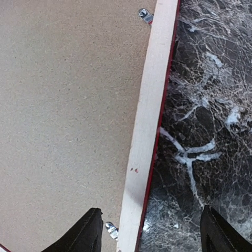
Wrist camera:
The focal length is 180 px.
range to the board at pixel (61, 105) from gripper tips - 0.110 m
